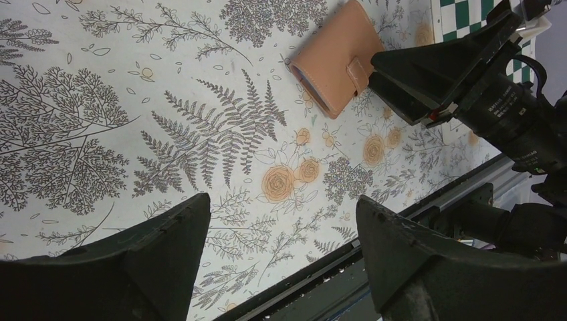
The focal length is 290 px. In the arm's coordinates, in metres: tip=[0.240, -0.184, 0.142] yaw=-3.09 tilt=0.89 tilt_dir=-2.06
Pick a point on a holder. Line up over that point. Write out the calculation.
Holder: pixel (335, 56)
Where the gripper would land: (203, 165)
Gap right in the image ≈ 0.131 m
Gap up in the image ≈ 0.105 m
Image right, in the arm's axes = (cos(yaw), sin(yaw)) = (cos(-3.09), sin(-3.09)) = (-0.999, -0.052)
Image up, in the arm's axes = (-sin(yaw), cos(yaw)) = (0.052, -0.999)
Move = gap right × image right + gap up × image up = 0.131 × (-0.999, -0.052) + 0.105 × (0.052, -0.999) = (-0.125, -0.112) m
New position = tip + move = (0.240, -0.184) + (-0.125, -0.112) = (0.115, -0.296) m
Length of the move = √((-0.125)² + (-0.112)²) = 0.168 m
Already lined up (within 0.02 m)? 0.168 ≥ 0.02, so no
